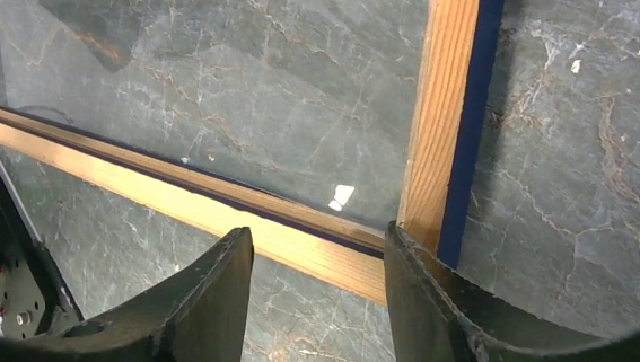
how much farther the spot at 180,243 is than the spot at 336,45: 3 inches
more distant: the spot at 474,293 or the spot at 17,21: The spot at 17,21
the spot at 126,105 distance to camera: 11 inches
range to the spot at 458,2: 5 inches
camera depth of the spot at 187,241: 10 inches
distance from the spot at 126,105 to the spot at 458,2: 8 inches
